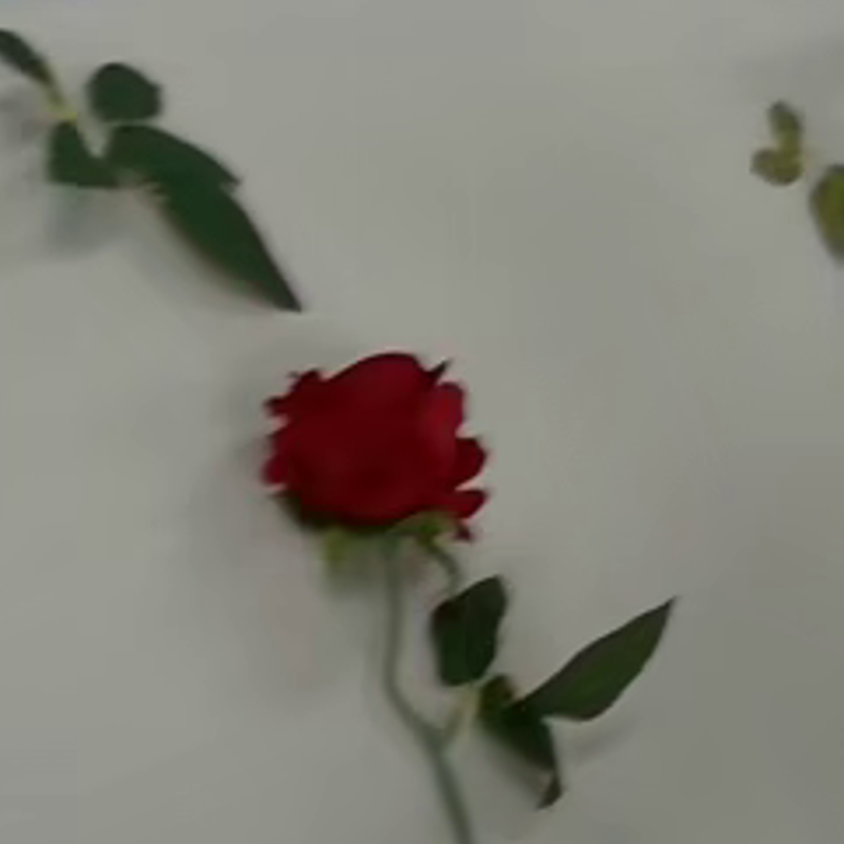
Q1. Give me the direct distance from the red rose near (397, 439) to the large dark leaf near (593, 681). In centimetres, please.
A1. 11.7 cm

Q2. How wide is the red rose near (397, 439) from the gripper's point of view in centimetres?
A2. 7.9 cm

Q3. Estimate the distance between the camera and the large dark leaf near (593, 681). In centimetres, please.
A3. 51.1 cm

